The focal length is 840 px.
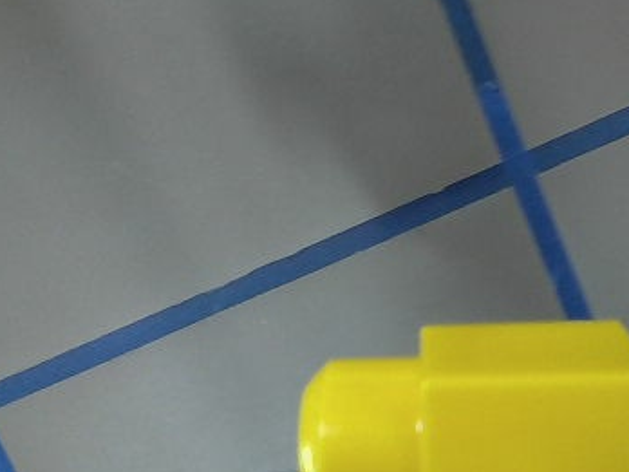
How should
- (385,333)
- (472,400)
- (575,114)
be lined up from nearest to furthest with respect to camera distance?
(472,400)
(575,114)
(385,333)

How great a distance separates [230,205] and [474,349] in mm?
205

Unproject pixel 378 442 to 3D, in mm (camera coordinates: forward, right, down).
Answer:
(146, 11, 36)

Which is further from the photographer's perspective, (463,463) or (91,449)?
(91,449)

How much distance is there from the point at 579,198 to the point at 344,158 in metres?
0.096

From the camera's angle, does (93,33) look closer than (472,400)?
No

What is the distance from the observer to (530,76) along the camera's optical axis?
0.321 m

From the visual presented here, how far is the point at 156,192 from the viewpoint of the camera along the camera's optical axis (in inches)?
13.56

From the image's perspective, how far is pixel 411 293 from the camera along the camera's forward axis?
34.1 centimetres

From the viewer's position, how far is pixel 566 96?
321 mm

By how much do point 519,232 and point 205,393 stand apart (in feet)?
0.478

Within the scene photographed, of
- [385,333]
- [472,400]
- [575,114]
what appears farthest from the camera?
[385,333]

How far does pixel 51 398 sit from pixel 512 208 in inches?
8.08

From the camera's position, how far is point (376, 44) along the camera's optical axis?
325 millimetres

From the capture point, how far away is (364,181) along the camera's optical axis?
33.5 cm

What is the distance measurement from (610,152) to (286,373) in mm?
160

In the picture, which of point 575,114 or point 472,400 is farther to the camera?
point 575,114

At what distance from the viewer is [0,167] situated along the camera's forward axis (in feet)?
1.145

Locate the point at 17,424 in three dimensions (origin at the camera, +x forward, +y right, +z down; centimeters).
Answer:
(36.8, -12.2, 7.8)

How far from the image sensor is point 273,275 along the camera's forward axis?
34.5 centimetres

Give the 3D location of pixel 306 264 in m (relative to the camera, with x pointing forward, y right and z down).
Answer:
(0.343, -0.003, 0.012)

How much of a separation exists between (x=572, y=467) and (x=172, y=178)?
0.238 meters

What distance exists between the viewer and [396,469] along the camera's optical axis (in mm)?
146
